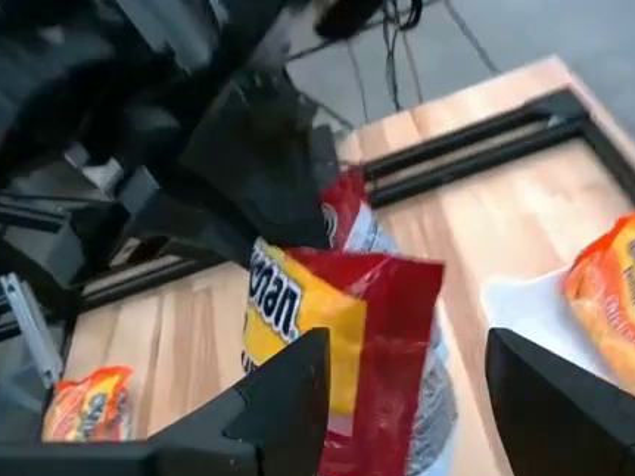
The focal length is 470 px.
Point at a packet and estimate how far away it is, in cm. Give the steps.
Location: (89, 410)
Edges: (52, 404), (128, 404)
Size in the image = 128 - 52 = 76 px
Real size ≈ 8.7 cm
Distance = focal length · real size / size in the image = 470 · 8.7 / 76 = 53.8 cm
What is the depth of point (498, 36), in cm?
228.1
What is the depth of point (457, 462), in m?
0.41
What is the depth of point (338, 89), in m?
2.31
